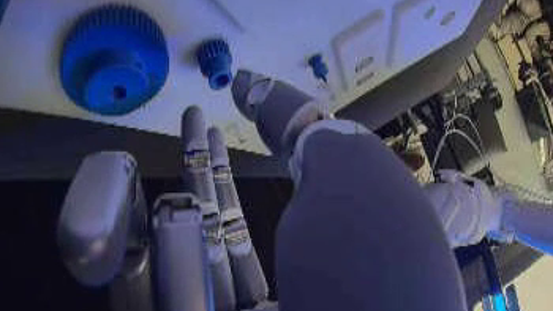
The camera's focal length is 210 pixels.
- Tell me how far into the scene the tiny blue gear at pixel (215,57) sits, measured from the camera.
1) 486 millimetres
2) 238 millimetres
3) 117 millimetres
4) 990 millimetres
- 3)
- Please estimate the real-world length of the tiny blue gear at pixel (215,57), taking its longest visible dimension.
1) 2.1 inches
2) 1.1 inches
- 2)
